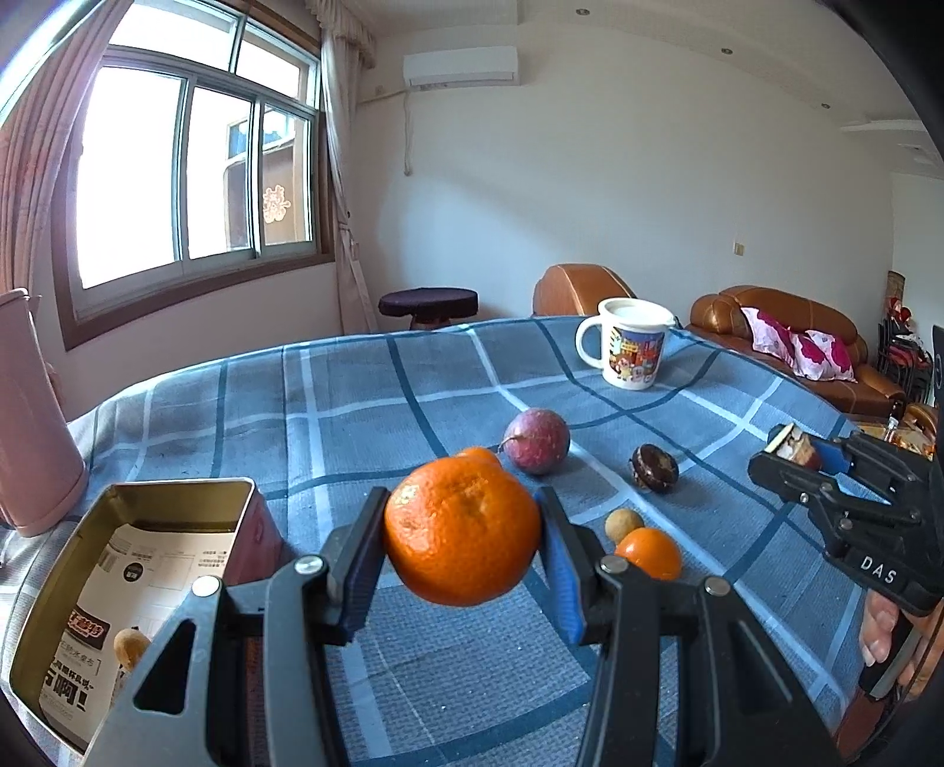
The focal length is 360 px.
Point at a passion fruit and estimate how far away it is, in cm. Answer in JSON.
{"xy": [537, 434], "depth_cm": 25.5}
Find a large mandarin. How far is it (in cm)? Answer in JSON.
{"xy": [464, 552], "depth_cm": 8.5}
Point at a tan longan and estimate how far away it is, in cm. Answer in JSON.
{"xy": [624, 524], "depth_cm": 19.4}
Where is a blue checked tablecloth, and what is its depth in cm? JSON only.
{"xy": [354, 413], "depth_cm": 34.5}
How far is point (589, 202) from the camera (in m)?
2.07
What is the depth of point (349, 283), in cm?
224.2
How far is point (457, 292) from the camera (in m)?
2.16
